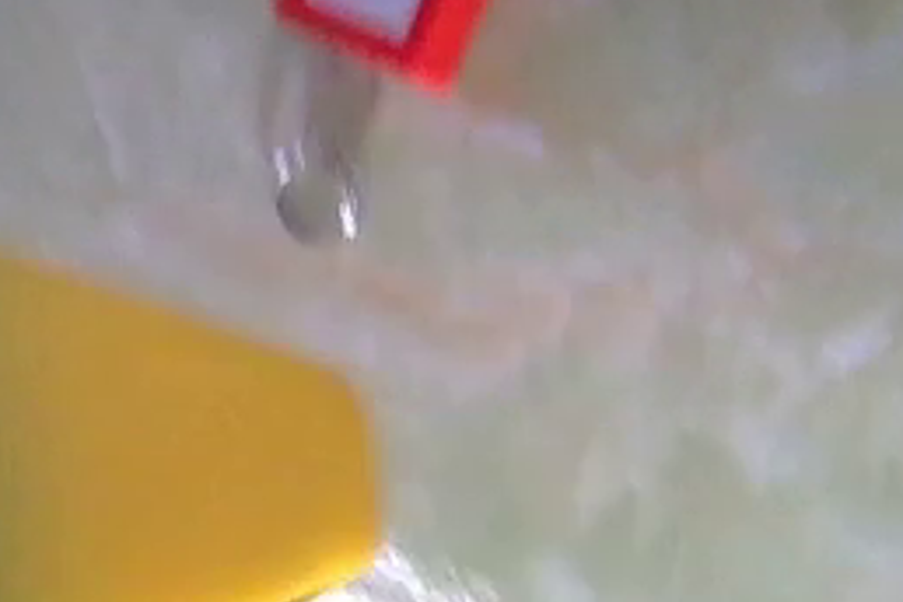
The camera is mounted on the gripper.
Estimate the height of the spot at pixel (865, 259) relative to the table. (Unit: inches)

0.0 inches.

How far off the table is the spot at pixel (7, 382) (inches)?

8.4 inches.

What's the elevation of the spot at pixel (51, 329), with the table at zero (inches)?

8.3 inches.

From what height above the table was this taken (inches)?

11.0 inches.

